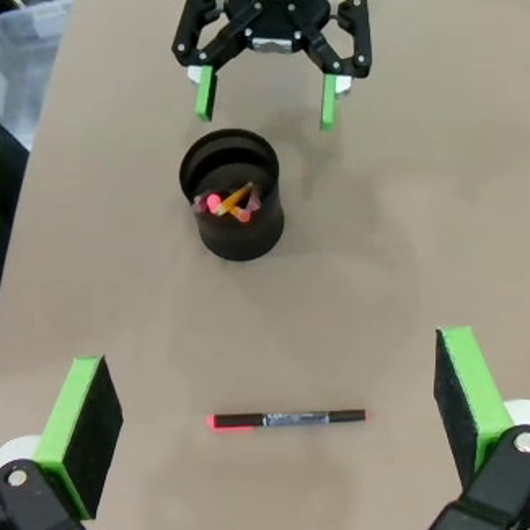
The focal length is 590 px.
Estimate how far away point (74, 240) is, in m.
0.570
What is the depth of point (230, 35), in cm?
43.9
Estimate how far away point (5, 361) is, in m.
0.517
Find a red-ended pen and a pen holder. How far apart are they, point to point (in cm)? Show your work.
Red-ended pen: pixel (220, 423), depth ≈ 47.4 cm
Pen holder: pixel (224, 162), depth ≈ 52.9 cm
Difference across the image ≈ 22.2 cm
Depth difference = 52.9 - 47.4 = 5.5 cm
Total distance = √(difference across the image² + depth difference²) = √(22.2² + 5.5²) = 22.9 cm
